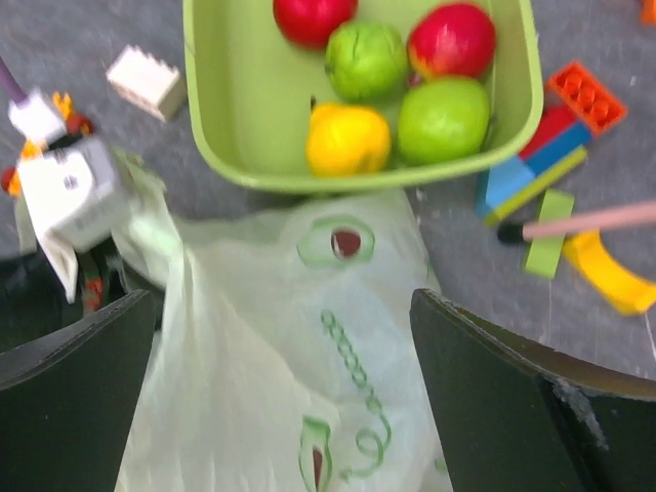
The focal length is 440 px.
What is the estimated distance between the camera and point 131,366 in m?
0.122

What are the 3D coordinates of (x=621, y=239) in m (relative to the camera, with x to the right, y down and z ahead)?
(0.255, -0.006, 0.410)

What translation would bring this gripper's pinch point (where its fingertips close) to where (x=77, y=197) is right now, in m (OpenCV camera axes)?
(-0.097, -0.040, 0.040)

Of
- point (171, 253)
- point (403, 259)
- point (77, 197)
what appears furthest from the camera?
point (403, 259)

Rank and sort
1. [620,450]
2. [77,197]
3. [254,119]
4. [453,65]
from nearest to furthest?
[620,450]
[77,197]
[453,65]
[254,119]

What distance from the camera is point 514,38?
378 mm

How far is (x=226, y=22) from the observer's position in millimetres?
442

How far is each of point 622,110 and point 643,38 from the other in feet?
0.386

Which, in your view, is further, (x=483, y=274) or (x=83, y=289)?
(x=483, y=274)

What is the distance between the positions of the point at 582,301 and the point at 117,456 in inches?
15.52

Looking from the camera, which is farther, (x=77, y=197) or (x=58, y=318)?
(x=58, y=318)

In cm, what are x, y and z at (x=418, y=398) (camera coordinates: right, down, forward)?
(5.4, 9.1, 27.1)

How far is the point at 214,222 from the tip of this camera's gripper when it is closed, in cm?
27.0

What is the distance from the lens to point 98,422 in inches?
3.96

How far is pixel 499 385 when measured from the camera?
0.092 meters

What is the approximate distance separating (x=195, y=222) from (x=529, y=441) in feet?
1.183

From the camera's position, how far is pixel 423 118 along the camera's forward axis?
357 mm

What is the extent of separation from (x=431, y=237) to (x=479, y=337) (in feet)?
1.025

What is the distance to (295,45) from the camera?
0.424 meters

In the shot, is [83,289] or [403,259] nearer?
[83,289]

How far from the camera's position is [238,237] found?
14.74 inches

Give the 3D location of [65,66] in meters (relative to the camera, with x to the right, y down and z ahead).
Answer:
(-0.280, -0.192, 0.444)

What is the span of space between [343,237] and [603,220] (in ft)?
0.587

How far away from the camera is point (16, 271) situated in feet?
0.725

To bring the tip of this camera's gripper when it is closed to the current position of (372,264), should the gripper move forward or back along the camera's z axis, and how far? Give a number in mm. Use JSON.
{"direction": "forward", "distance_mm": 162}

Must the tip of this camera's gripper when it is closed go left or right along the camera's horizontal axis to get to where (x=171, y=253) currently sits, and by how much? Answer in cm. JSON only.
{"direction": "left", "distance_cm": 6.2}

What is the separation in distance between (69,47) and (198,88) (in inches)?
8.39
